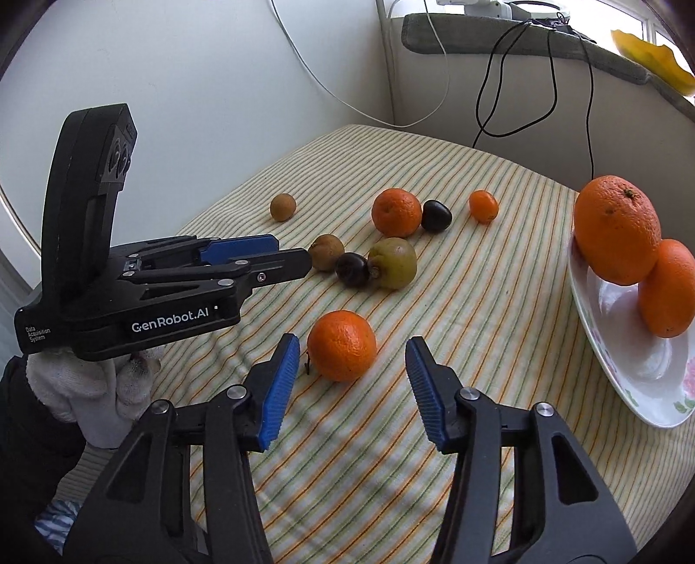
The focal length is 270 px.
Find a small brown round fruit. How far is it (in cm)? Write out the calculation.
Location: (283, 206)
Edges: (270, 213), (295, 201)
Apparent span = sqrt((295 - 270)^2 + (213 - 201)^2) = 28 px
Real span: about 2.6 cm
Depth = focal length * real span / apparent span = 270 * 2.6 / 28 = 25.1 cm
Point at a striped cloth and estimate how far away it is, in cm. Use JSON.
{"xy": [353, 484], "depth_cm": 10.2}
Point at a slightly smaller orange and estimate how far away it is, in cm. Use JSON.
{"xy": [483, 204], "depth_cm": 19.4}
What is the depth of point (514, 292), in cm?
15.8
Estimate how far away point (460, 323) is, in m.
0.152
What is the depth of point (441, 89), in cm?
36.8
